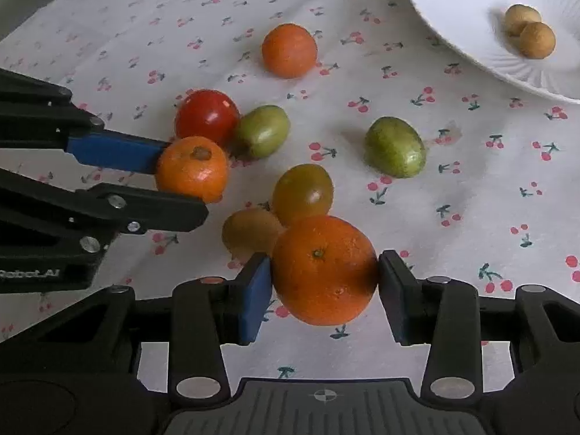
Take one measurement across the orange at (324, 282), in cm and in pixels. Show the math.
True size ≈ 3.6 cm
Endpoints: (324, 215), (324, 325)
Apparent size = 325 - 215 = 110 px
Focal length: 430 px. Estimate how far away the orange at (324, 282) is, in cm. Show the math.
Distance from the camera = focal length * true size / apparent size = 430 * 3.6 / 110 = 14.1 cm
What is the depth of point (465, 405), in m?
0.053
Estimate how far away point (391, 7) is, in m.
0.337
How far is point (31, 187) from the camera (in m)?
0.120
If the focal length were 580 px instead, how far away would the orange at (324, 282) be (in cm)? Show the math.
Distance from the camera = focal length * true size / apparent size = 580 * 3.6 / 110 = 19.0 cm
